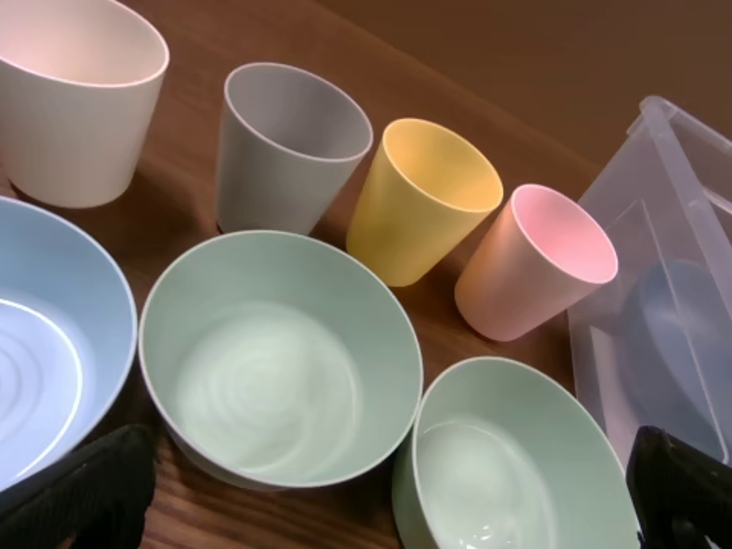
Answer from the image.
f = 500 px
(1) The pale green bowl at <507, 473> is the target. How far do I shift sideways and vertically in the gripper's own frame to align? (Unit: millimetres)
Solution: 60 millimetres to the right; 138 millimetres down.
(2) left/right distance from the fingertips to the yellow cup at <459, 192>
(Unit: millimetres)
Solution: 40 millimetres to the right.
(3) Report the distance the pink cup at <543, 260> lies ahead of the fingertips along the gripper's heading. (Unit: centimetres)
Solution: 16.9 centimetres.
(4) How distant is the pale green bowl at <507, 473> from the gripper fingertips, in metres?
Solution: 0.192 metres.
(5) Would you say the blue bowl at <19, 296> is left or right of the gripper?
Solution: Left.
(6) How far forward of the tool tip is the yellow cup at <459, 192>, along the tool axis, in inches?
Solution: 9.1 inches.
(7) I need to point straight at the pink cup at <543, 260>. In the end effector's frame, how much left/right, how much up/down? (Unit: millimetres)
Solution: 79 millimetres to the right; 36 millimetres down.
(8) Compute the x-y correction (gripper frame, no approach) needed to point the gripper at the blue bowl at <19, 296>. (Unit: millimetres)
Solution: 157 millimetres to the left; 26 millimetres down.
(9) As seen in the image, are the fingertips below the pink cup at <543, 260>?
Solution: Yes.
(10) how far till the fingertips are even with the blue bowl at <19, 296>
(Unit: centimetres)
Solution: 10.9 centimetres.
